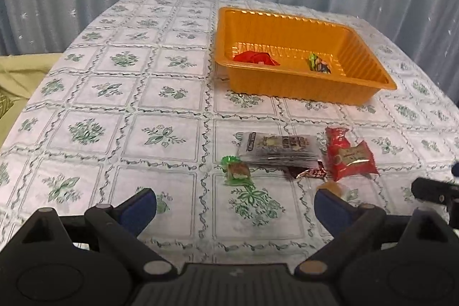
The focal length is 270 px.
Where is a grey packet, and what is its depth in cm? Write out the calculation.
Location: (276, 148)
Endpoints: (238, 147), (321, 152)
Size in the image = √((321 − 238)² + (152 − 147)²) = 83 px
True size ≈ 8.8 cm
Depth = focal length × true size ÷ size in the image = 270 × 8.8 ÷ 83 = 28.6 cm
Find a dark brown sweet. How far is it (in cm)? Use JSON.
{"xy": [308, 173], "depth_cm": 27.5}
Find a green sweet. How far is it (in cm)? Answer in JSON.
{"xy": [237, 174], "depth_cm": 26.2}
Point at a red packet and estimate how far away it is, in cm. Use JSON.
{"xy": [348, 156], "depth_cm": 27.7}
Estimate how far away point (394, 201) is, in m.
0.27
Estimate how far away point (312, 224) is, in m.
0.24
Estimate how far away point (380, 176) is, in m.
0.29
